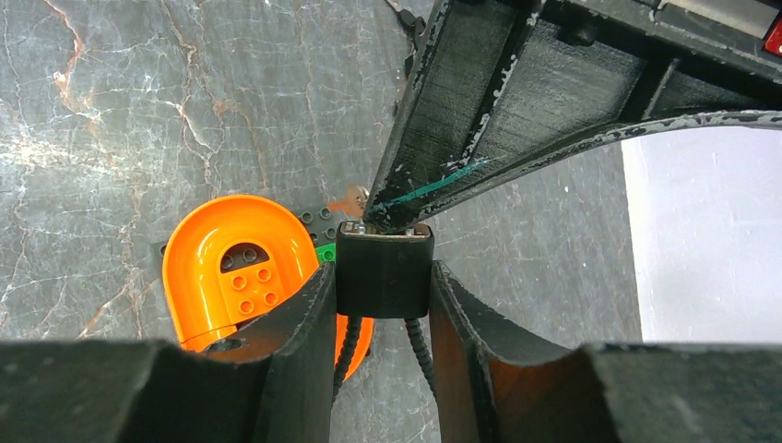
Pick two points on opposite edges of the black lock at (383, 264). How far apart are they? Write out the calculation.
Physical size ≈ 3.0 cm
Opposite edges: (382, 318), (385, 235)
Size in the image = sqrt((385 - 382)^2 + (318 - 235)^2) = 83 px
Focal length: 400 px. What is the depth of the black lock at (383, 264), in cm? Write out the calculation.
Depth = focal length * physical size / size in the image = 400 * 3.0 / 83 = 14.5 cm
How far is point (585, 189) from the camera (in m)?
0.530
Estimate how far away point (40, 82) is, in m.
0.238
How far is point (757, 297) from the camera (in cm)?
47.6
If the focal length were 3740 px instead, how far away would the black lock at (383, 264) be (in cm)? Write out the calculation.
Depth = focal length * physical size / size in the image = 3740 * 3.0 / 83 = 135.2 cm
